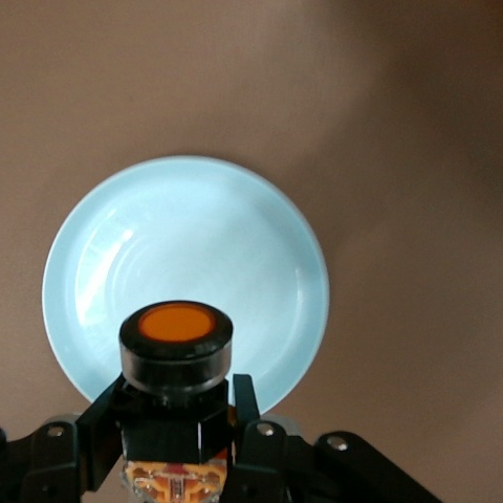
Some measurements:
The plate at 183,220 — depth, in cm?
26.6 centimetres
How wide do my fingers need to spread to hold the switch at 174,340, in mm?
33 millimetres
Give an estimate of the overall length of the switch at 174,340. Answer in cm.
5.3 centimetres
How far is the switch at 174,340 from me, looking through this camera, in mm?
125 millimetres
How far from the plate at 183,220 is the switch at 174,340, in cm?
14.9 centimetres
